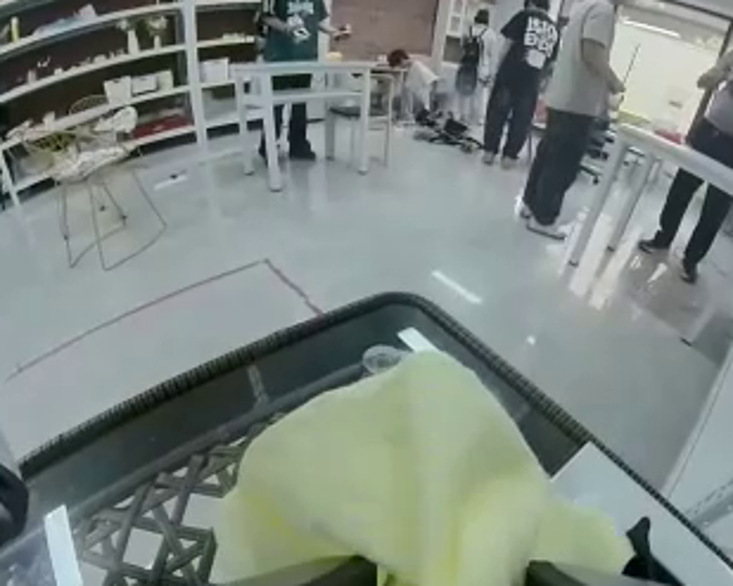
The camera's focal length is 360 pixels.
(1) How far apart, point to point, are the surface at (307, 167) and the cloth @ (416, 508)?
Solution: Approx. 307.2 centimetres
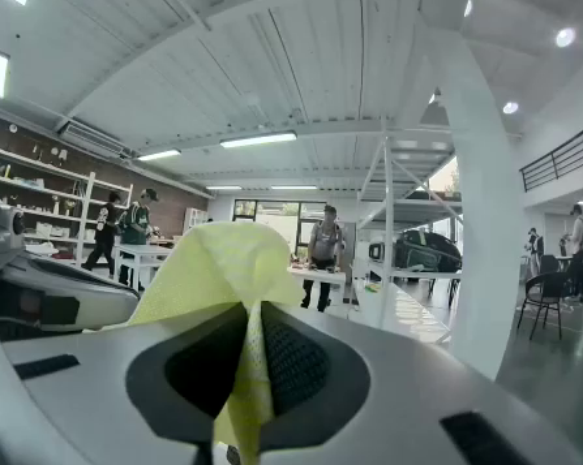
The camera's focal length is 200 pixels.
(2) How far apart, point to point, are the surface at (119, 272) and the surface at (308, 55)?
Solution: Approx. 373.3 centimetres
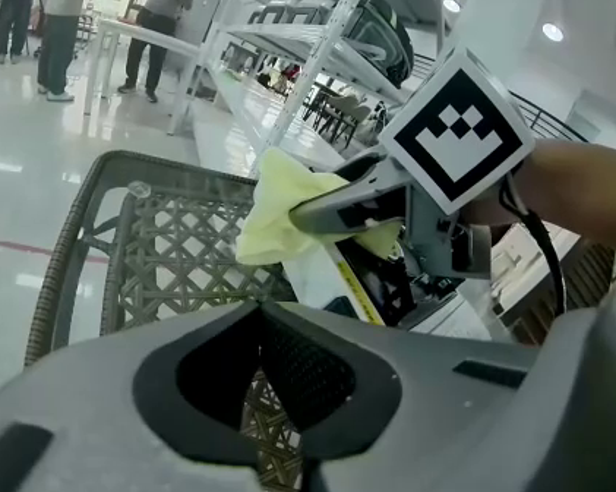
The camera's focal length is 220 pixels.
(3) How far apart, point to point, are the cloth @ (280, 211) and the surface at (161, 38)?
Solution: Approx. 184.8 centimetres
